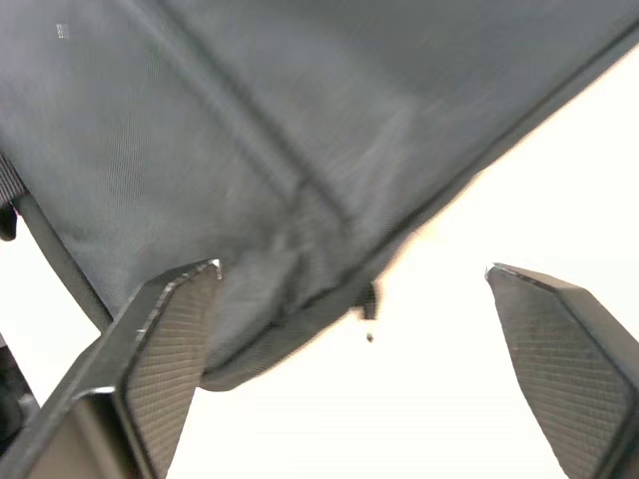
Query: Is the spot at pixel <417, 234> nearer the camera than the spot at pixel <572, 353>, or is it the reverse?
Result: the spot at pixel <572, 353>
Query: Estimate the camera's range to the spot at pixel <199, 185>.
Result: 170 mm
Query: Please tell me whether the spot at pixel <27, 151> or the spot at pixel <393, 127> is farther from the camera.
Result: the spot at pixel <27, 151>
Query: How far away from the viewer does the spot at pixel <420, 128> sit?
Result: 160 mm
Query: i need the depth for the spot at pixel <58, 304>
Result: 175 mm
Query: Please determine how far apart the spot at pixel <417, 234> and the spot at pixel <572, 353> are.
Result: 90 mm
